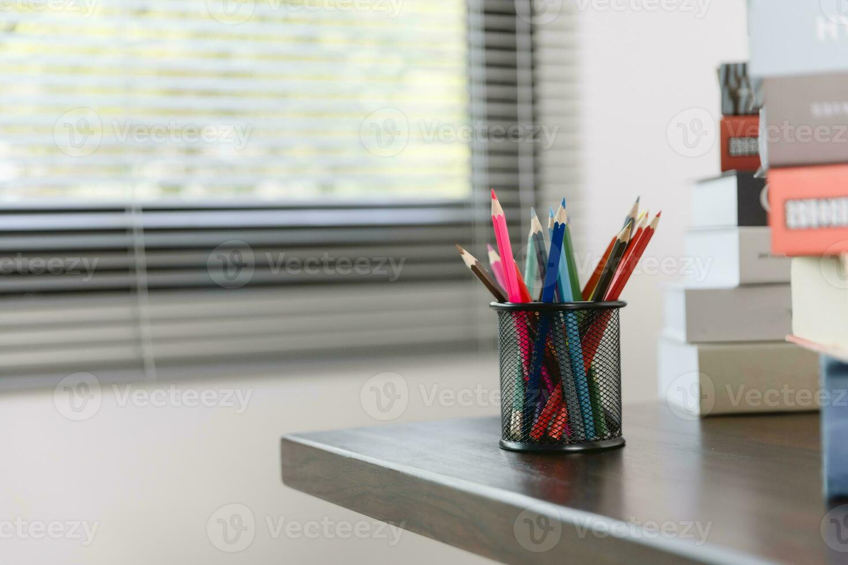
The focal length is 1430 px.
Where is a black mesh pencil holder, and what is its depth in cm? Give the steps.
Position in the image: (561, 376)
Endpoints: (557, 303), (562, 451)
Size in the image = √((562 - 557)² + (451 - 303)²) = 148 px
Physical size ≈ 10.0 cm
Distance = focal length · physical size / size in the image = 1430 · 10.0 / 148 = 96.6 cm
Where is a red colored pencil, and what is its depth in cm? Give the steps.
Position in the image: (631, 262)
Endpoints: (609, 299), (661, 212)
Size in the image = √((661 - 609)² + (299 - 212)²) = 101 px
Physical size ≈ 7.1 cm
Distance = focal length · physical size / size in the image = 1430 · 7.1 / 101 = 100.5 cm
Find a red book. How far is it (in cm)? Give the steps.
Position in the image: (740, 142)
Endpoints: (740, 116), (740, 169)
Size in the image = 169 - 116 = 53 px
Physical size ≈ 4.3 cm
Distance = focal length · physical size / size in the image = 1430 · 4.3 / 53 = 116.0 cm
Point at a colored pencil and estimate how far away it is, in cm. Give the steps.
Position in the image: (571, 338)
Endpoints: (559, 206), (582, 434)
Size in the image = √((582 - 559)² + (434 - 206)²) = 229 px
Physical size ≈ 15.6 cm
Distance = focal length · physical size / size in the image = 1430 · 15.6 / 229 = 97.4 cm
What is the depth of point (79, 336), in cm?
141.6
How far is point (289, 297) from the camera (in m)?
1.515
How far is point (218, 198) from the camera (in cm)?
148.4
